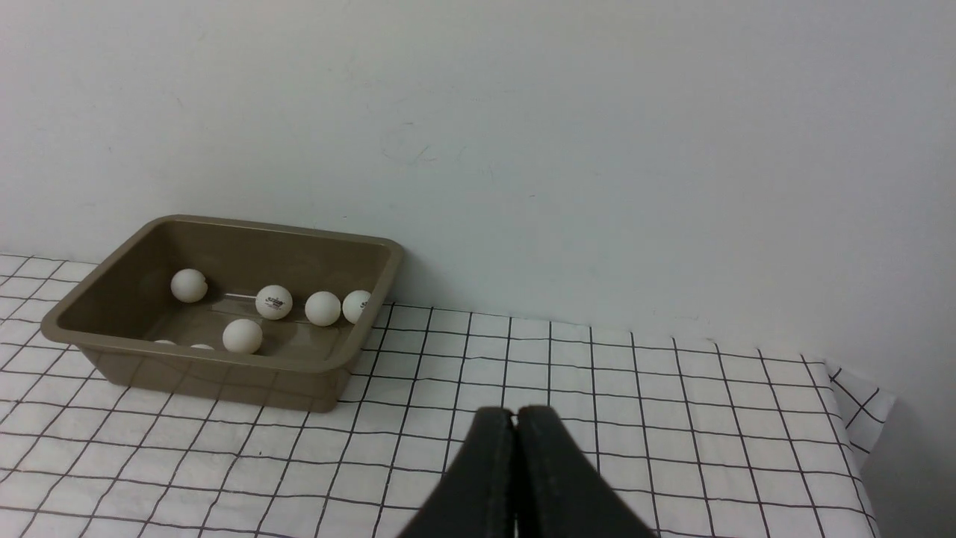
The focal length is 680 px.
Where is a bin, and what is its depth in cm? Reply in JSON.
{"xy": [284, 255], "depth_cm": 79.4}
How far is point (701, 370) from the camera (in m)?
0.748
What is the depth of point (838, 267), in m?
0.705
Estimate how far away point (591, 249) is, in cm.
74.2
